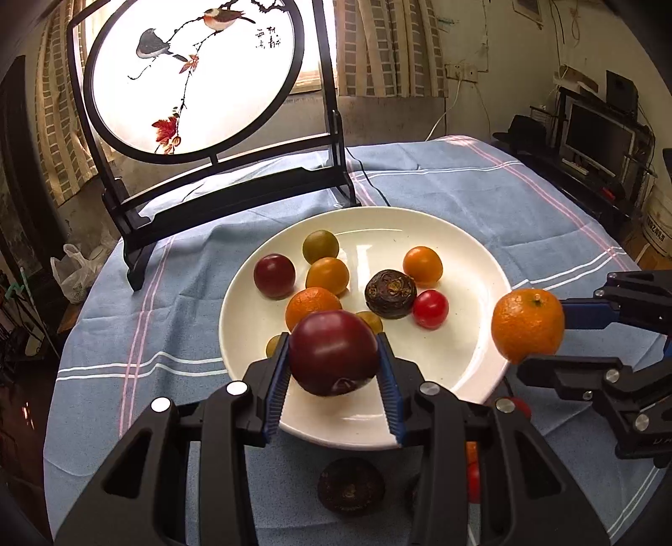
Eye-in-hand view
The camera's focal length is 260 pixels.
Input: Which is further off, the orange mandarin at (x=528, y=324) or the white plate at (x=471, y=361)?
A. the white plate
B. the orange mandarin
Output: A
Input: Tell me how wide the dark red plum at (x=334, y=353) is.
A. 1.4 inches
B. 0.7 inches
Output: A
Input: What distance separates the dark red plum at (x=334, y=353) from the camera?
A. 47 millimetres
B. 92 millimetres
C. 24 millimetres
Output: B
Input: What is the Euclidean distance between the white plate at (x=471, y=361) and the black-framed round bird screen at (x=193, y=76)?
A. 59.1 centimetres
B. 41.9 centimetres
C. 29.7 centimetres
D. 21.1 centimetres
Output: B
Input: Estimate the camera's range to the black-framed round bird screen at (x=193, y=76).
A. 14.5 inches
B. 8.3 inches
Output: B
